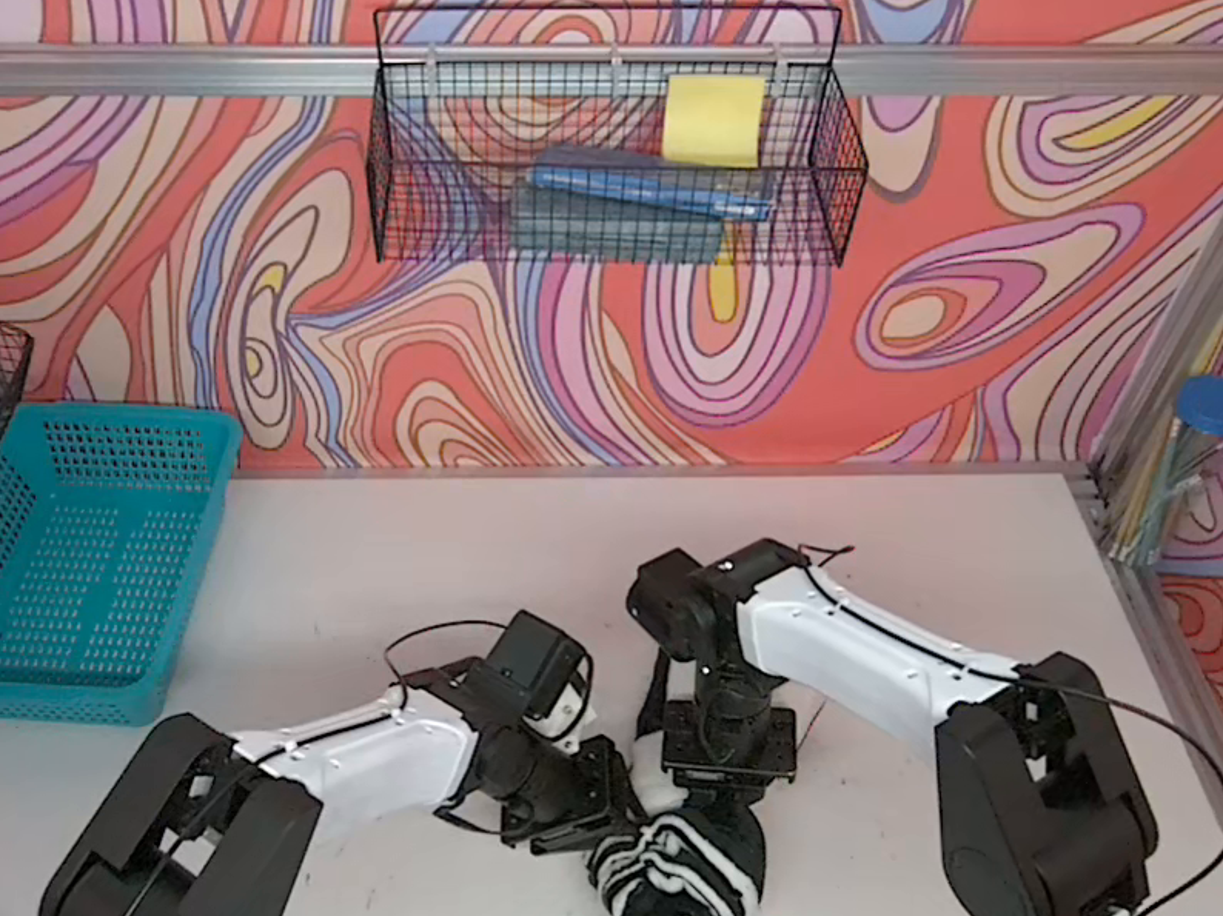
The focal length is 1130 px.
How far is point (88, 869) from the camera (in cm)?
52.5
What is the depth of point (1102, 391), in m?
1.200
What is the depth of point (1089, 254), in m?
1.063
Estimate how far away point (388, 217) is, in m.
0.906
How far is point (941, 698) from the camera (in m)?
0.586
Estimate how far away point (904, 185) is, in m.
1.015
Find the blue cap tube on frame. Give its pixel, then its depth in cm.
(1209, 414), 103.7 cm
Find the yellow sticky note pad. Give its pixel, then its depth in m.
(707, 120), 0.909 m
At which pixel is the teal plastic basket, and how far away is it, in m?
(68, 588), 1.129 m
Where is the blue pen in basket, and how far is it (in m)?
(612, 185), 0.894 m
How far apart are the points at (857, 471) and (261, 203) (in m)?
0.693
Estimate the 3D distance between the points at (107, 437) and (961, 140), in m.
0.862
